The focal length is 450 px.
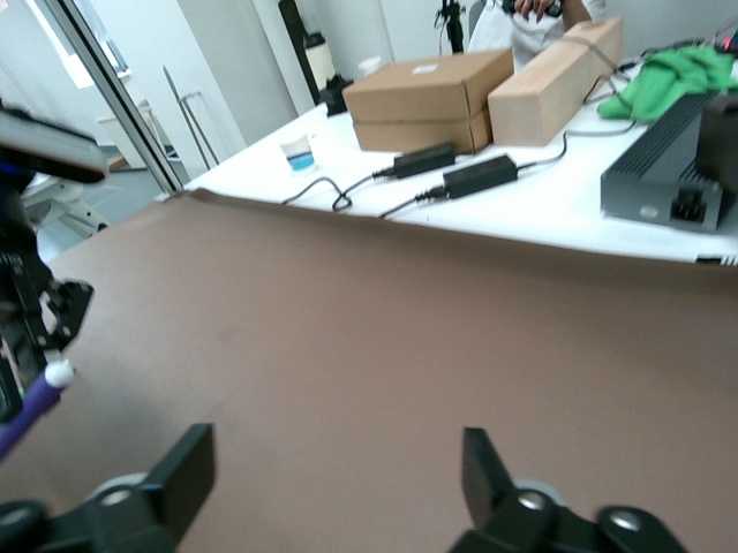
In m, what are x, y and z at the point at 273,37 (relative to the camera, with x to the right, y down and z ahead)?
(-0.512, -1.258, 2.311)

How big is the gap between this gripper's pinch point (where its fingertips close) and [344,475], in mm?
228

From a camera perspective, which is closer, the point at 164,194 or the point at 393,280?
the point at 393,280

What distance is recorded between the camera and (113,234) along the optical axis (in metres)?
1.033

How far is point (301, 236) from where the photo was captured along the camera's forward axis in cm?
74.0

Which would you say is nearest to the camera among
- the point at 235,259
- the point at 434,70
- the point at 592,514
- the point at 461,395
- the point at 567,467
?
the point at 592,514

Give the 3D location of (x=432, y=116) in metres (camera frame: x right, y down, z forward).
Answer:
(0.109, -0.288, 0.793)

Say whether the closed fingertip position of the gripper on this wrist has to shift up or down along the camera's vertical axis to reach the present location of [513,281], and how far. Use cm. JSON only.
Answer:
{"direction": "up", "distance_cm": 5.6}

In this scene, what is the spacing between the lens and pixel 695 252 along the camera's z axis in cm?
45.4

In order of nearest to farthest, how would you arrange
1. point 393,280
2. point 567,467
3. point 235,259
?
point 567,467
point 393,280
point 235,259

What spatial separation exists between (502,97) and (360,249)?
0.353m

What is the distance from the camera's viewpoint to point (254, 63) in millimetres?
2351

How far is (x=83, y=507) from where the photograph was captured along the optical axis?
0.105 metres

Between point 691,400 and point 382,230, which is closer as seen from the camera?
point 691,400

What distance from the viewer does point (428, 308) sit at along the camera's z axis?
1.652 feet

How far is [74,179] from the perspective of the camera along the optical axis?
339mm

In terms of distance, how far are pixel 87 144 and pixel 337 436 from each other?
1.034 feet

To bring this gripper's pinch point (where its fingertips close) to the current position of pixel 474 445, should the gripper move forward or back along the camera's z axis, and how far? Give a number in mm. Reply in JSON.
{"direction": "back", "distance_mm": 30}

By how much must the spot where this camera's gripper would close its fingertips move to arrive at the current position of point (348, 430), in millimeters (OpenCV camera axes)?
(-10, 77, 238)

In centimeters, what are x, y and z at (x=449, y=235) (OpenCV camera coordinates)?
(10.5, -5.8, 61.1)

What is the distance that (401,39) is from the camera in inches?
83.01

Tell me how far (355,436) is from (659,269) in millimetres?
343

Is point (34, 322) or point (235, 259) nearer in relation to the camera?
point (34, 322)

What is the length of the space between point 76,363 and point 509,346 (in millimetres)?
587

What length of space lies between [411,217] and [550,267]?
24.8cm

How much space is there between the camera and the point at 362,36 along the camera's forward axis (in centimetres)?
223.2

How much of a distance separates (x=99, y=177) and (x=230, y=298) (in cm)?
31.8
